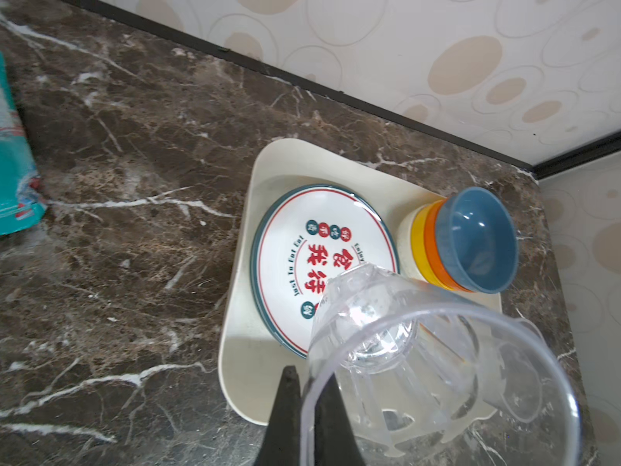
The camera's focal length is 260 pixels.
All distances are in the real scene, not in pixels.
1. Can you estimate how far pixel (54, 359) is from pixel (48, 117)? A rough figure will do. Reply in plain English.
Somewhere around 22 cm.
2. How far is pixel (274, 263) away from pixel (413, 91)? A rough figure will do. Reply in plain English.
Estimated: 40 cm.
3. Camera-to-pixel (54, 359) range? A rough figure will do. Reply in plain English.
Pixel (54, 359) sits about 22 cm away.
4. Which one is closer up, pixel (103, 343) or pixel (137, 94)? Reply in plain English.
Pixel (103, 343) is the nearer one.
5. Check if pixel (48, 117) is closer to camera than pixel (477, 179).
yes
